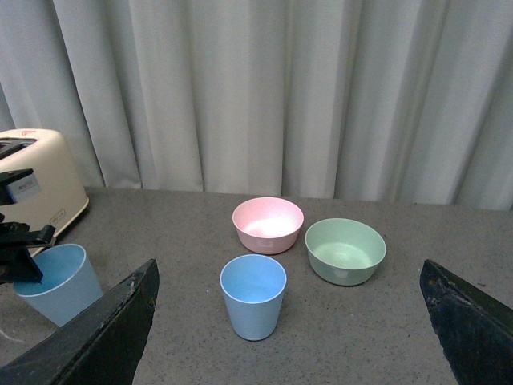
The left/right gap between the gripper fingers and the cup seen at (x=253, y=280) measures 1.3 centimeters left.
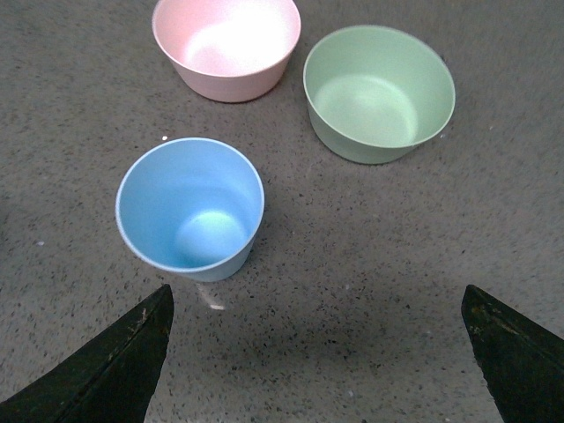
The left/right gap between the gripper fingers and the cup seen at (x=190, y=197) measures 7.0 centimeters left.
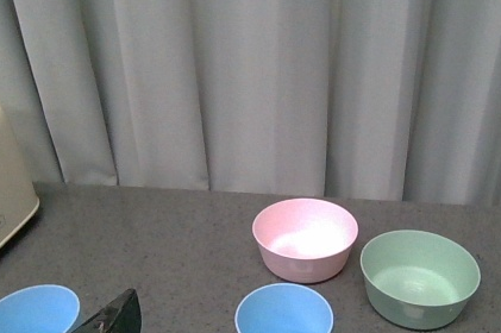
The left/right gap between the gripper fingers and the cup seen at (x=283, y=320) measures 1.1 centimeters left.
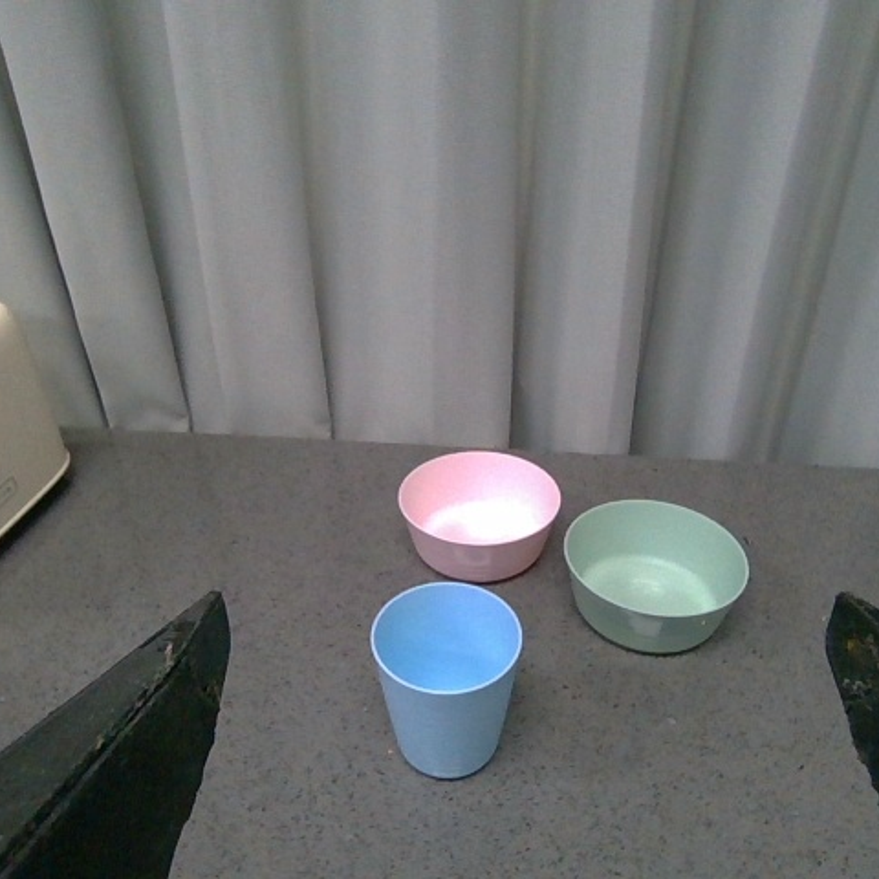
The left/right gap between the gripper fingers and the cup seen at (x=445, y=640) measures 1.3 centimeters left.
